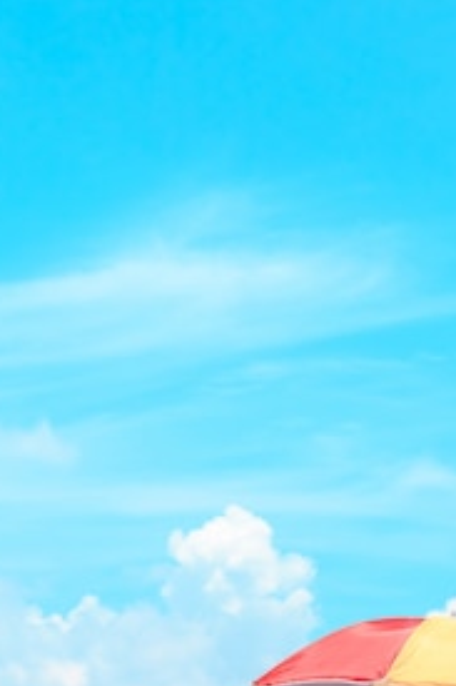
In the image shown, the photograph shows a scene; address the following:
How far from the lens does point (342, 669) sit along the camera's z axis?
762cm

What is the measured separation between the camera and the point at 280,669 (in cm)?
798

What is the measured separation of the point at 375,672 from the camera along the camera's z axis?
7536 millimetres

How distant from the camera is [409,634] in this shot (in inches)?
309

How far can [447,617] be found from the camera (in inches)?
319

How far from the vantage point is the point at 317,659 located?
786 cm

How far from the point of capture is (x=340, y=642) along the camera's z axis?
26.2 feet
